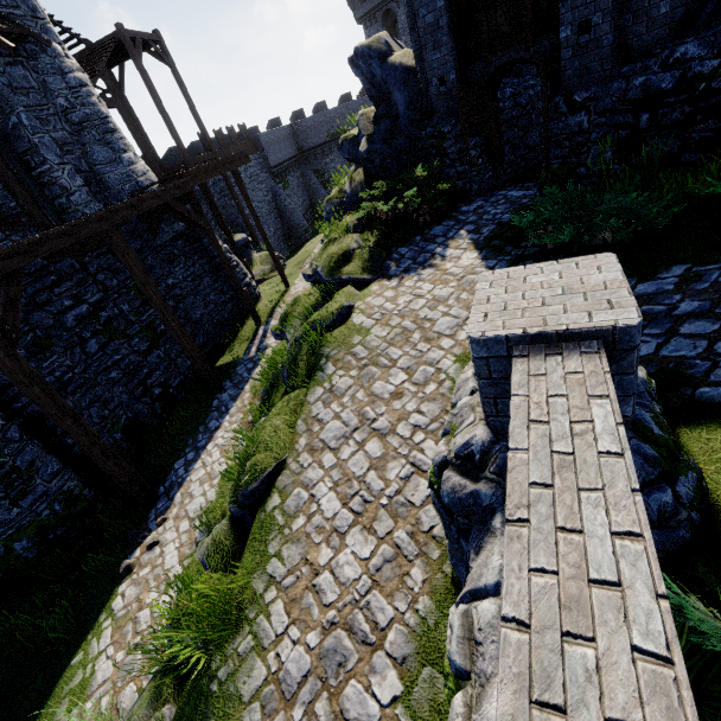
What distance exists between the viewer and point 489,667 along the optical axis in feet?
7.00

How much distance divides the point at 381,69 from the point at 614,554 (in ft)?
46.0

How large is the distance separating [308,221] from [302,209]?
4.41 feet

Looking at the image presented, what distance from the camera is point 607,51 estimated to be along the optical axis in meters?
6.98

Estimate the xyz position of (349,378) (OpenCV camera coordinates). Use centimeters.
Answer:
(-20, 33, 697)

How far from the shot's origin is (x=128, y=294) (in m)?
12.4

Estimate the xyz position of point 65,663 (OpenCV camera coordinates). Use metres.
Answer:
(-4.89, 5.02, 6.47)

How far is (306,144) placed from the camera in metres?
38.1

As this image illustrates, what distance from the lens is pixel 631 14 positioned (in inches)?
260

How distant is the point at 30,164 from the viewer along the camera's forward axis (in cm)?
1148

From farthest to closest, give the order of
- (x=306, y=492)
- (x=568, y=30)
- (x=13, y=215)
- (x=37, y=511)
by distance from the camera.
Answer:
1. (x=13, y=215)
2. (x=37, y=511)
3. (x=568, y=30)
4. (x=306, y=492)

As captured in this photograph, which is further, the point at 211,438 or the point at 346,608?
the point at 211,438

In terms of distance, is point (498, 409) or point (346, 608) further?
point (346, 608)

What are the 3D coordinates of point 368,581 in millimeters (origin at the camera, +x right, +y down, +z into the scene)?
(95, 2619, 4548)

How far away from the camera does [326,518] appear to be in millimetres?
5300

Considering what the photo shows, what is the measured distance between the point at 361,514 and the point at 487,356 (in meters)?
3.42

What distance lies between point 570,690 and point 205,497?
868 centimetres

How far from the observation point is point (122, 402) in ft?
36.7

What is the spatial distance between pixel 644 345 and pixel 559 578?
3.75 m

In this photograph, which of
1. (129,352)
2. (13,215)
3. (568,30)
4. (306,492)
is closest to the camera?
(306,492)

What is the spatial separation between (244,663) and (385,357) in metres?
4.74

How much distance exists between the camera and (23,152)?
11295mm

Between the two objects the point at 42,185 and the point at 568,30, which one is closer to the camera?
the point at 568,30
